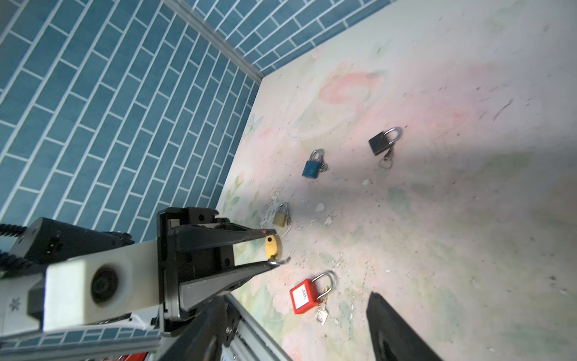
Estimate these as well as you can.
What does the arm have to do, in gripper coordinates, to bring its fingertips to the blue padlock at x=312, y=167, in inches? right 1.8 inches, down 2.8 inches, forward 13.9 inches
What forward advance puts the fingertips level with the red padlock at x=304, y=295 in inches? 6.7 inches
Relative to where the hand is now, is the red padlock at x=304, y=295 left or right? right
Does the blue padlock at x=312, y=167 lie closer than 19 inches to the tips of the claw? yes
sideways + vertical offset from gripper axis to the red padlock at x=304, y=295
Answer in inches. right 0.8 inches, down 8.5 inches
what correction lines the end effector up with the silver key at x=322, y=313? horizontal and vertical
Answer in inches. right 1.9 inches, down 9.2 inches
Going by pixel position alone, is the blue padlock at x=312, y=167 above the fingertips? yes
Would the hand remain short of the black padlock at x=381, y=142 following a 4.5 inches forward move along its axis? yes
